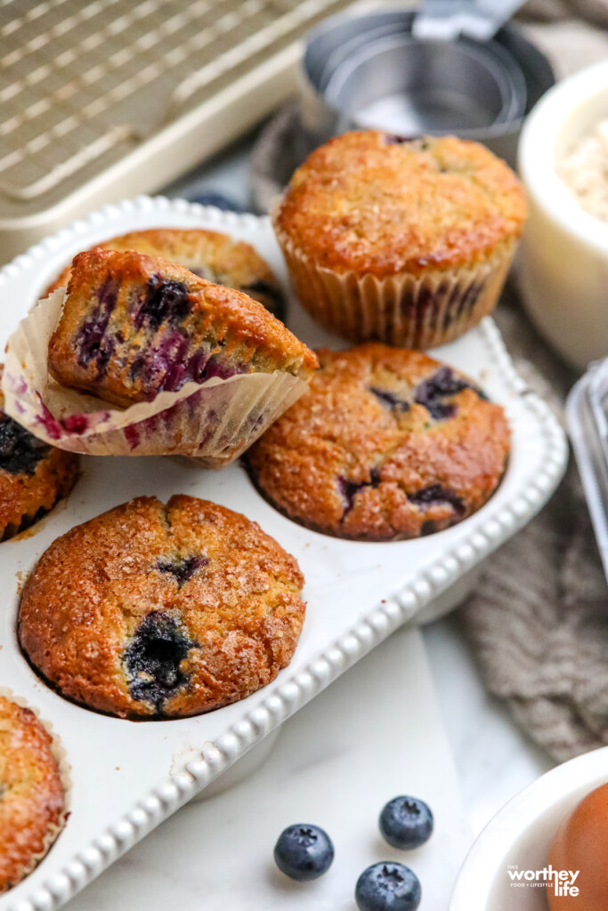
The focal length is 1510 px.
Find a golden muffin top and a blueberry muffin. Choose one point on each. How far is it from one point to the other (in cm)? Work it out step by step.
Golden muffin top: pixel (401, 203), depth ≈ 44.3 cm
Blueberry muffin: pixel (163, 610), depth ≈ 38.7 cm
Offset in the image plane ≈ 13.0 cm
Depth offset = 44.3 − 38.7 = 5.6 cm
Straight-line distance = √(offset in the image plane² + depth offset²) = √(13.0² + 5.6²) = 14.2 cm
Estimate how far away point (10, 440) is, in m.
0.406
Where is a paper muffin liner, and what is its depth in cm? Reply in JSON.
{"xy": [397, 299], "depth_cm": 44.2}
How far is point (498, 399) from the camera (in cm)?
45.1
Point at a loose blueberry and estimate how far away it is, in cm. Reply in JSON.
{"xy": [304, 851], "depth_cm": 40.2}
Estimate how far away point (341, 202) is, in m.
0.445
